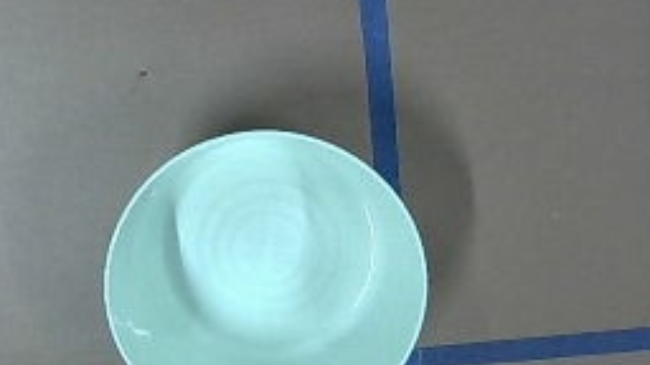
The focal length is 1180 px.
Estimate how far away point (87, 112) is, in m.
0.467
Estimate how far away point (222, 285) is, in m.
0.477
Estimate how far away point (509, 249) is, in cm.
47.8
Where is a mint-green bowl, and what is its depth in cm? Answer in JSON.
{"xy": [265, 264], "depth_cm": 47.6}
